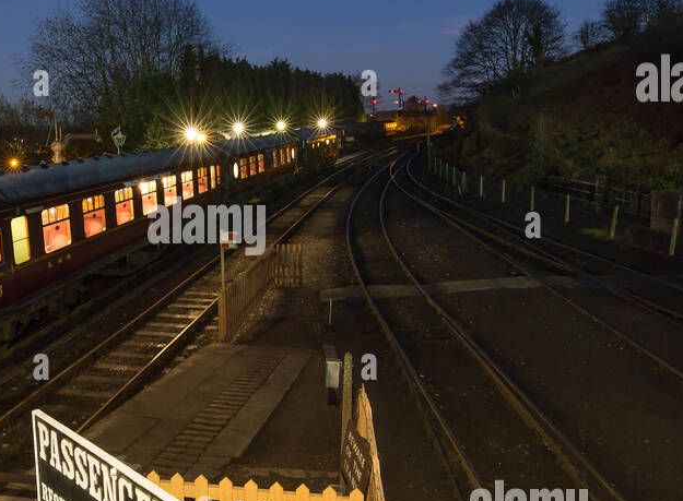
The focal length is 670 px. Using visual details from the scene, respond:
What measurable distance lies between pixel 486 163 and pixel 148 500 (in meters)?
52.9

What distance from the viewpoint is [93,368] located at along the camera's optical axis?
12323mm

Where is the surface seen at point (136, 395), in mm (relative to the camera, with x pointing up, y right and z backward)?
(-2476, -3495, -10955)

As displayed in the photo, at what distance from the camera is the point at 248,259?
22482 millimetres

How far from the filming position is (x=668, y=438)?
10424 millimetres

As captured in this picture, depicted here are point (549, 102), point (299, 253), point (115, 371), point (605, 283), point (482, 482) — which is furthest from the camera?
point (549, 102)

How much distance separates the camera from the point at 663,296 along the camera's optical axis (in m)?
18.4

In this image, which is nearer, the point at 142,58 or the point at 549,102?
the point at 142,58

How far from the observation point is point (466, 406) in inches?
442

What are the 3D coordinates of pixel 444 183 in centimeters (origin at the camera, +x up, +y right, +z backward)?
(470, 690, -5088)

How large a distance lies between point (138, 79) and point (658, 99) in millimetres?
35019

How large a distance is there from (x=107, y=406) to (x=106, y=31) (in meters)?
41.3

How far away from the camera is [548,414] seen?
11.1 metres

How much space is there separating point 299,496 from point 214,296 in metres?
12.7

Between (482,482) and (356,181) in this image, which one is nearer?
(482,482)

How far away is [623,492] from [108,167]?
14.8 meters

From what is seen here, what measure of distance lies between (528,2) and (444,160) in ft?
87.9

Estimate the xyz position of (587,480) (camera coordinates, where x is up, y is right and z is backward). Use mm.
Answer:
(-2848, 2923, -8949)

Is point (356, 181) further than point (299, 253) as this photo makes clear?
Yes

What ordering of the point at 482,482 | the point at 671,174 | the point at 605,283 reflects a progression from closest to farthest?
the point at 482,482, the point at 605,283, the point at 671,174

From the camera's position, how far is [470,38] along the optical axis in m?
79.8

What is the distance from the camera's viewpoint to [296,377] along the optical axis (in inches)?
477

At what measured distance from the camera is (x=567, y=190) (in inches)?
1456
